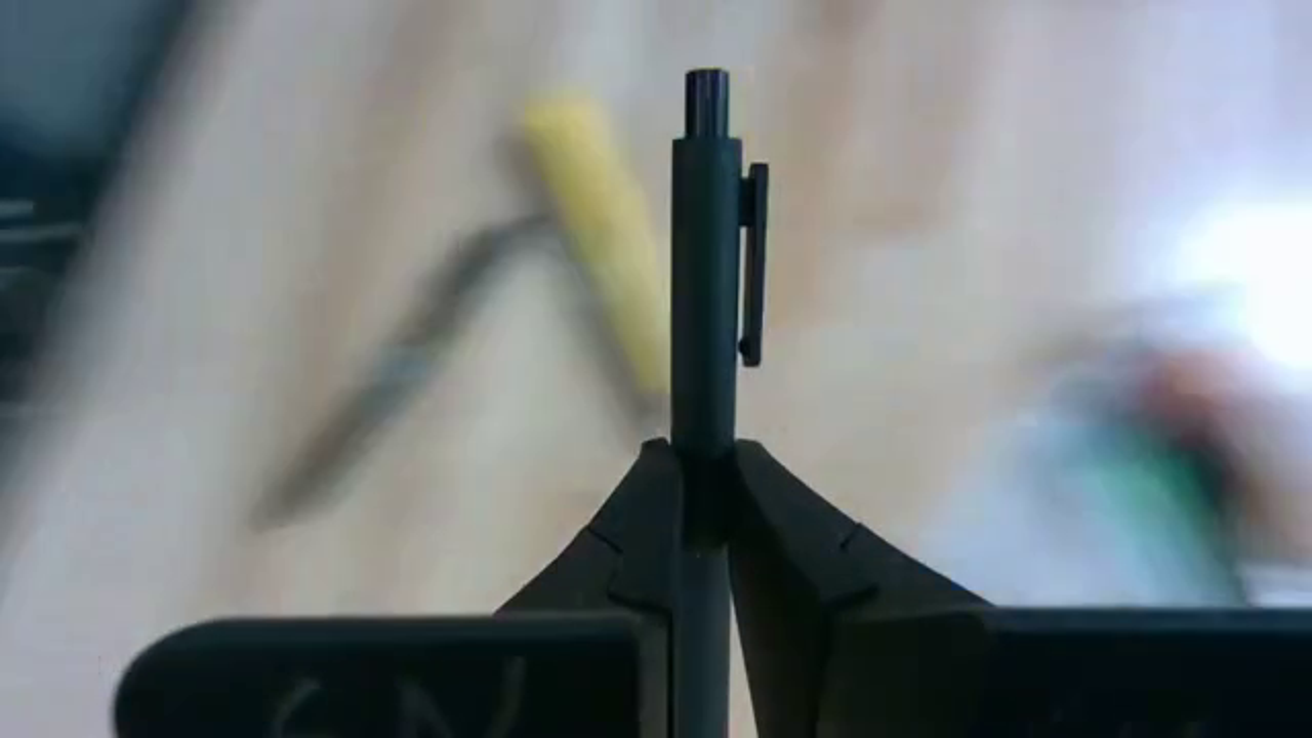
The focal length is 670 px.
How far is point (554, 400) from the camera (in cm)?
26.3
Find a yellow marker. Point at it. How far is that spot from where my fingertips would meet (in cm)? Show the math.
Where the fingertips would meet: at (719, 479), depth: about 10.9 cm
Yellow marker: at (595, 187), depth: about 27.8 cm
Forward = object depth - fingertip depth = 27.8 - 10.9 = 16.9 cm
Right of the fingertips: about -3.5 cm
Down from the fingertips: about -9.2 cm
Total distance = sqrt(forward^2 + right^2 + down^2) = sqrt(16.9^2 + (-3.5)^2 + (-9.2)^2) = 19.6 cm
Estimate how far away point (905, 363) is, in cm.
28.2
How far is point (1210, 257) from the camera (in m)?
0.31
